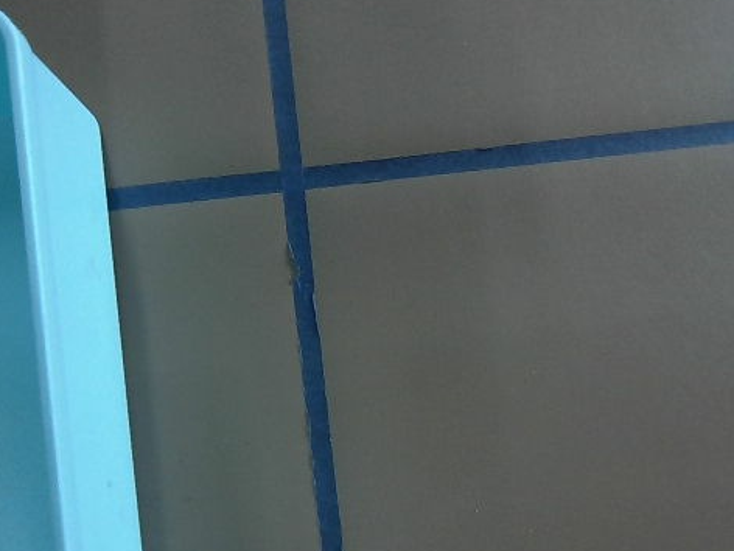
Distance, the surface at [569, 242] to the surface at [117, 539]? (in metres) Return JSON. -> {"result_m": 0.230}
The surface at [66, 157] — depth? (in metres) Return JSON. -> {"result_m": 0.265}
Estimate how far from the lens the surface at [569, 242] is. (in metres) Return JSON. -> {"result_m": 0.332}
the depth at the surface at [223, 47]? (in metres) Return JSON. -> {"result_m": 0.327}
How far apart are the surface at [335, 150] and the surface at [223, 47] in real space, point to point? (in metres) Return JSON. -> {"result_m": 0.069}
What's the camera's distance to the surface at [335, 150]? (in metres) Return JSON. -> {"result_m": 0.329}
